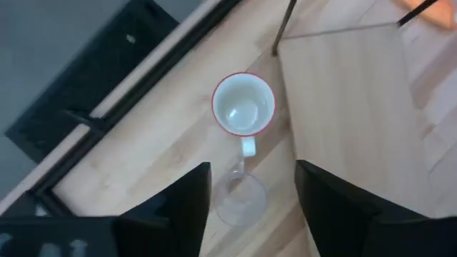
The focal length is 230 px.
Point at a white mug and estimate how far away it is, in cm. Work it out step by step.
Position in the image: (243, 96)
Endpoints: (224, 78), (262, 129)
Span in the image = √((262 - 224)² + (129 - 78)²) = 64 px
Real span ≈ 8.3 cm
Depth = focal length × real span / span in the image = 230 × 8.3 / 64 = 29.8 cm
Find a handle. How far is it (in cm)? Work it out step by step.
Position in the image: (248, 141)
Endpoints: (247, 137), (249, 156)
Span in the image = √((249 - 247)² + (156 - 137)²) = 19 px
Real span ≈ 2.6 cm
Depth = focal length × real span / span in the image = 230 × 2.6 / 19 = 31.5 cm
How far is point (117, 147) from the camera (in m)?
0.403
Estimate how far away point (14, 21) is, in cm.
130.3
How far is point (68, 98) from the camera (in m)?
0.682
